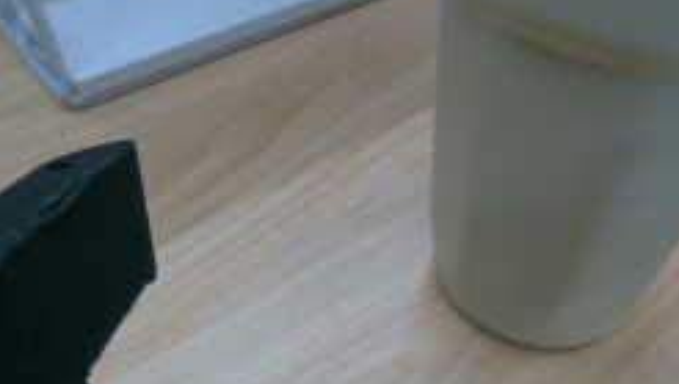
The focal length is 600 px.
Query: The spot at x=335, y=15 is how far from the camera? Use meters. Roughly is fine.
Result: Looks like 0.33 m.
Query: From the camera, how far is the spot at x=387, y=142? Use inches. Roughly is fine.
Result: 10 in or so.
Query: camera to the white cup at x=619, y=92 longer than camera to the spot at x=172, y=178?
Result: Nope.
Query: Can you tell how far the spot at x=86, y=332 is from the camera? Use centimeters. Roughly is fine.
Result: About 7 cm.
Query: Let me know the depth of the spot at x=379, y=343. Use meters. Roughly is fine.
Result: Maybe 0.19 m.
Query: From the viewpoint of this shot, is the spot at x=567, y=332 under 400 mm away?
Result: Yep.
